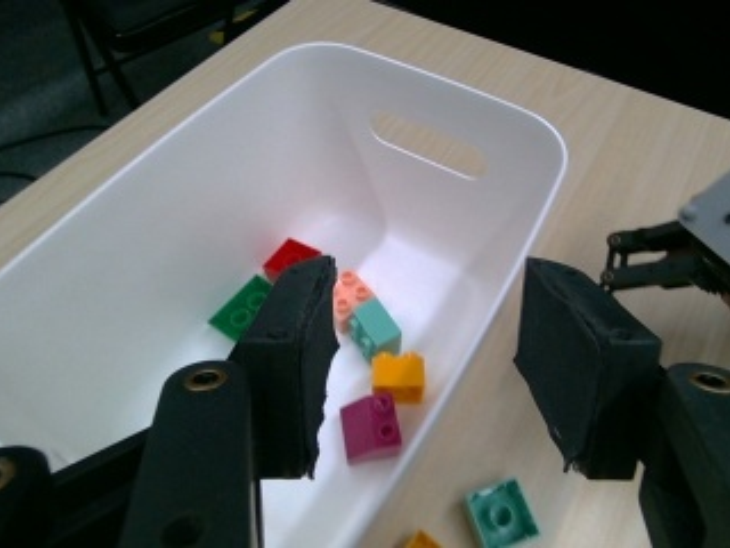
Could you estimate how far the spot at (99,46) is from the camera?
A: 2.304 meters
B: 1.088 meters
B: 1.088 meters
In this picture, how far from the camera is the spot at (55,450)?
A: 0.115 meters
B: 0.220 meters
B: 0.220 meters
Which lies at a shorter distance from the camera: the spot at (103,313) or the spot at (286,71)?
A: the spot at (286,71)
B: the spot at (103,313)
B: the spot at (103,313)
